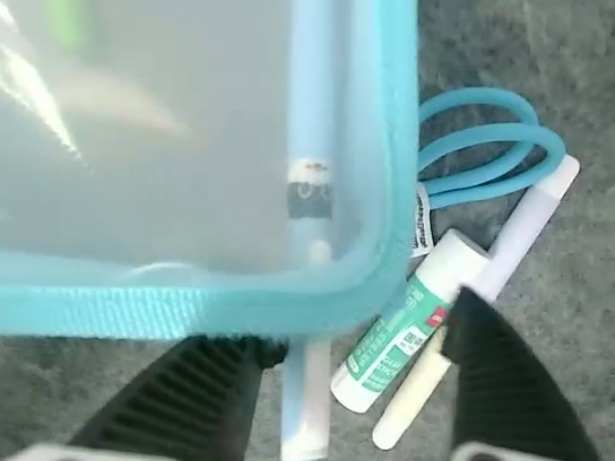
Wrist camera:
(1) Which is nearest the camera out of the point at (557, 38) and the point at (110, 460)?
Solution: The point at (110, 460) is closer to the camera.
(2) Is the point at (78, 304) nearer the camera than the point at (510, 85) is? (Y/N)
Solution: Y
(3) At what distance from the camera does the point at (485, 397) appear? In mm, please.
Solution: Around 92 millimetres.
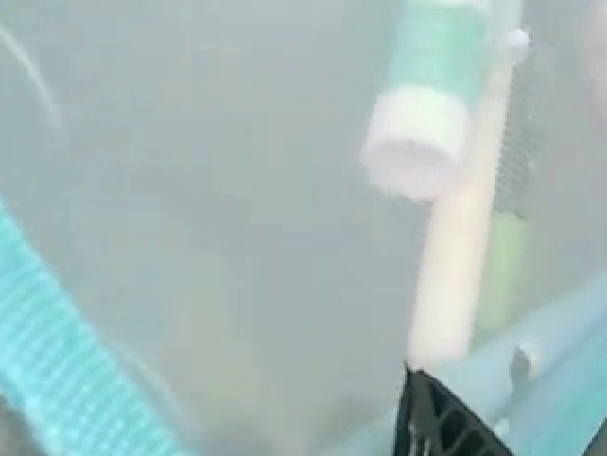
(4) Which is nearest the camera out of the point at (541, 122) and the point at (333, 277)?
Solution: The point at (333, 277) is closer to the camera.
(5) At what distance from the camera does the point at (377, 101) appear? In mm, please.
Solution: Around 186 millimetres.
